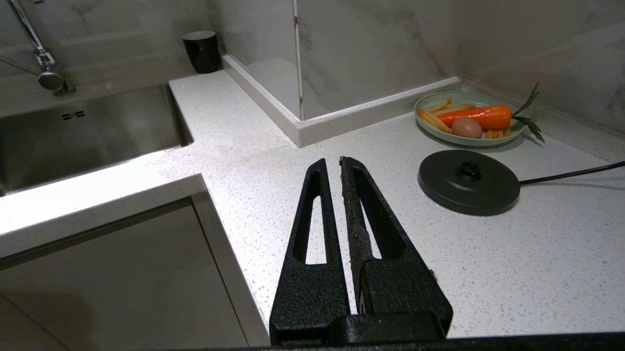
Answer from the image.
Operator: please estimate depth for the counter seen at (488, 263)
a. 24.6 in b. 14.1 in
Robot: b
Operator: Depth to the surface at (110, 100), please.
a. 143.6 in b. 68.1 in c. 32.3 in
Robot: c
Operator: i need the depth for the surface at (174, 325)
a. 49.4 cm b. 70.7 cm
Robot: b
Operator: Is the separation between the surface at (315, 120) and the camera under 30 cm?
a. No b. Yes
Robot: a
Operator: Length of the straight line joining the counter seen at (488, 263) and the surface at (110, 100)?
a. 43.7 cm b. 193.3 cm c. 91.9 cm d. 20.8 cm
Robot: c
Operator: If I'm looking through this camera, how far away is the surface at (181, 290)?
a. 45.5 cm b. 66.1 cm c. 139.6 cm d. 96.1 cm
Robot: b
